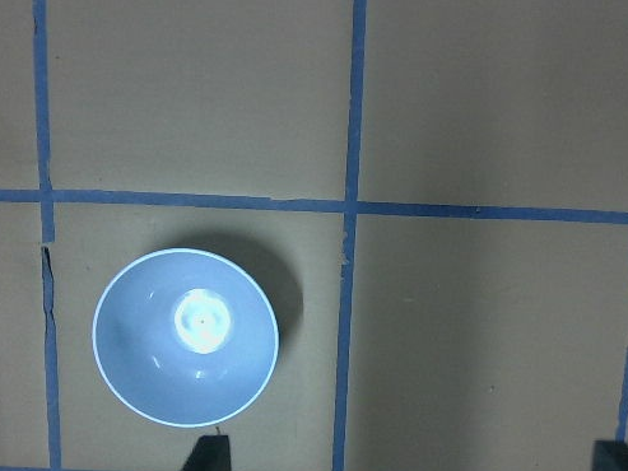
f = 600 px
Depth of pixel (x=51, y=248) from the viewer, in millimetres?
490 mm
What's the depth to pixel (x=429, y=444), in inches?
19.6 in
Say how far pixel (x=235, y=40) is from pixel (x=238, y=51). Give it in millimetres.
9 mm
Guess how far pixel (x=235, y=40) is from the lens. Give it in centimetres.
45.8 cm
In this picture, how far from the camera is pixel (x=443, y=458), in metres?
0.500 m
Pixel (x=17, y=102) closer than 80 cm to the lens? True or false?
true
